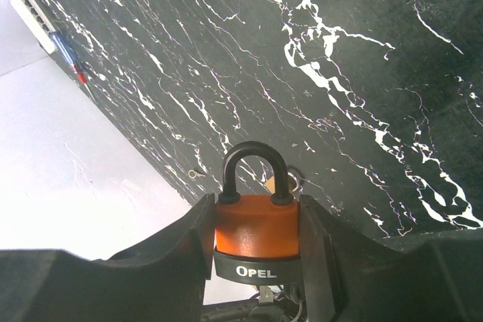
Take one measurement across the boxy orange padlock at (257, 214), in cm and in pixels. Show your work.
Physical size ≈ 7.2 cm
Edge pixels: (257, 141), (257, 284)
Apparent size = 284 - 141 = 143 px
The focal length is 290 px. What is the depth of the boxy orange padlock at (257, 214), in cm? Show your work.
Distance = focal length · physical size / apparent size = 290 · 7.2 / 143 = 14.6 cm
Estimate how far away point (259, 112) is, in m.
0.320
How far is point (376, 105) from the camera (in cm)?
22.4
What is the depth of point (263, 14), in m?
0.237
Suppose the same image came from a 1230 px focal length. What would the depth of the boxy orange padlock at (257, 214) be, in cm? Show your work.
Distance = focal length · physical size / apparent size = 1230 · 7.2 / 143 = 61.9 cm
